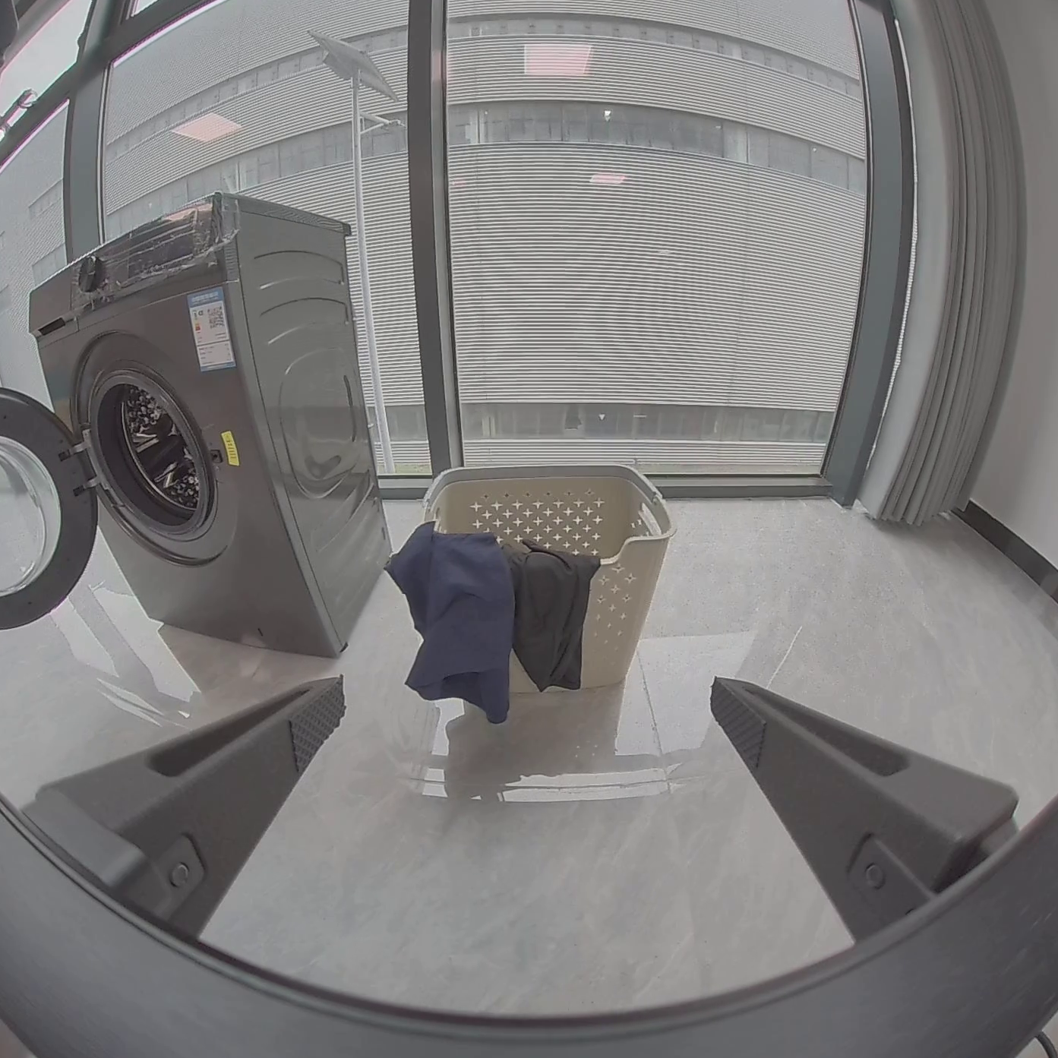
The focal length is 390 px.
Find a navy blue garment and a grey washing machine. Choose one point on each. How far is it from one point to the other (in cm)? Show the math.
Navy blue garment: pixel (453, 579), depth ≈ 48.6 cm
Grey washing machine: pixel (200, 361), depth ≈ 45.2 cm
Gap in the image plane ≈ 47.4 cm
Depth gap = 48.6 − 45.2 = 3.4 cm
Straight-line distance = √(gap in the image plane² + depth gap²) = √(47.4² + 3.4²) = 47.5 cm
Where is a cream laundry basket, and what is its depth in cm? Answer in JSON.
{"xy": [604, 510], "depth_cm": 77.1}
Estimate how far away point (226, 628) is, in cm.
71.7
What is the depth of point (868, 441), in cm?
112.4
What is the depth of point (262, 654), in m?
0.73
